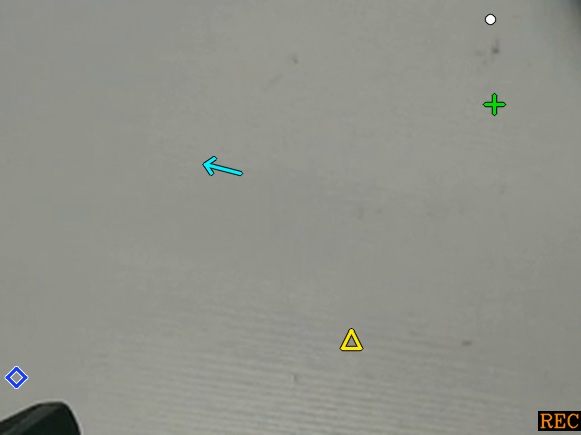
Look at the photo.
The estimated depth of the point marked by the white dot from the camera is 16.7 in.
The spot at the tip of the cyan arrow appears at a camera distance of 15.8 in.
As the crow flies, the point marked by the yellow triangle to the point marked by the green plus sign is 5.1 in.
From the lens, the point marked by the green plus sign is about 16.0 in away.
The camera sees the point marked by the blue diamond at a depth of 14.6 in.
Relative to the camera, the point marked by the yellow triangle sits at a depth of 14.4 in.
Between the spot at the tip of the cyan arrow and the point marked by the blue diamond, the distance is 4.8 in.
